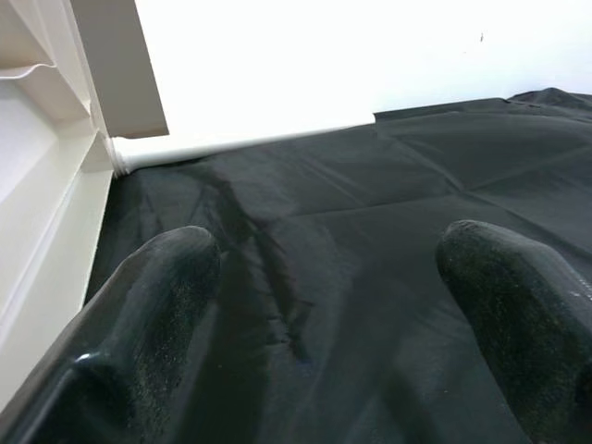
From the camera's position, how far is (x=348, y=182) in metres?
0.402

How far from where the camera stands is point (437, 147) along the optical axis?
0.453m

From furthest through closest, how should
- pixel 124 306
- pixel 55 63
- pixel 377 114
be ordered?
1. pixel 377 114
2. pixel 55 63
3. pixel 124 306

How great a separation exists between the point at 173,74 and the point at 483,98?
51.2cm

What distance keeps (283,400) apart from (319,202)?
0.218 metres

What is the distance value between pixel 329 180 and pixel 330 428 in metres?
0.279

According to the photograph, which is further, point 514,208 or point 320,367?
point 514,208

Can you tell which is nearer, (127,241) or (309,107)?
(127,241)

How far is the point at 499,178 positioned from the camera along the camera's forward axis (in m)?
0.386

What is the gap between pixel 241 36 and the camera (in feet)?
1.639

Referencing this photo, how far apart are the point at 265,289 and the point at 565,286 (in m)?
0.210

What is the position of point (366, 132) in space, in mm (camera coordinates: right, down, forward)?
(90, -121, 508)

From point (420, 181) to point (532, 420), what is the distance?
346mm

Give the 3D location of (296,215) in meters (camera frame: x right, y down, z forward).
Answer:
(-0.003, -0.007, 0.350)

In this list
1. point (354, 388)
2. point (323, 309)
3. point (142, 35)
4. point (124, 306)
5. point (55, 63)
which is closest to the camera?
point (124, 306)

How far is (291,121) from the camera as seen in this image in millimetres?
556

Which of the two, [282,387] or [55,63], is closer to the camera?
[282,387]

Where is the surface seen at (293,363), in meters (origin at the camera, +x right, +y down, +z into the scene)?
(-0.003, 0.075, 0.202)

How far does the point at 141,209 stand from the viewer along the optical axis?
368mm

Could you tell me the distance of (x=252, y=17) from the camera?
494 mm

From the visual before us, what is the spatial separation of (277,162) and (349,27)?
0.245 meters

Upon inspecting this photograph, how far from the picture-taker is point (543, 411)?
6.5 centimetres

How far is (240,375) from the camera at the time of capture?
0.646 ft
